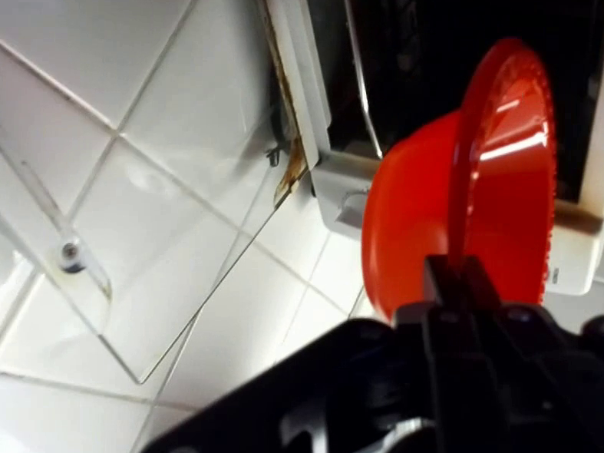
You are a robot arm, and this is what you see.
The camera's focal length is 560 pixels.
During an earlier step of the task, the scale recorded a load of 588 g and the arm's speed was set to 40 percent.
The spot at (176, 447) and the bowl located at (412, 209): distance?
=> Approximately 11.7 cm
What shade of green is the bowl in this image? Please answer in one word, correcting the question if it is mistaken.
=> Red
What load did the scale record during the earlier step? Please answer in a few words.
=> 588 g
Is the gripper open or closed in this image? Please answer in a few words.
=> Closed on an object's rim
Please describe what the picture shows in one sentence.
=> A black gripper holds a shiny red bowl by its rim in front of a pale appliance with a dark interior, beside a clear panel and white tiles.
